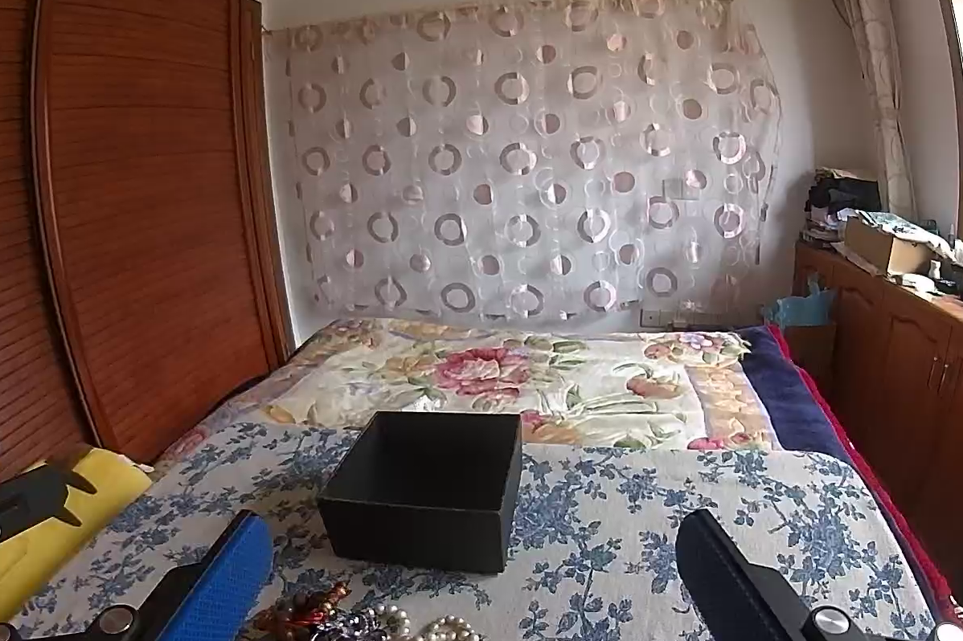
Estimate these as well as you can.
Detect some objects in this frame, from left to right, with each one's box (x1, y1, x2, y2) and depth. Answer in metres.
1. floral blanket: [158, 319, 777, 471], 1.134 m
2. black open box: [318, 411, 522, 574], 0.405 m
3. blue plastic bag: [764, 275, 834, 329], 1.556 m
4. cardboard box: [782, 324, 837, 394], 1.564 m

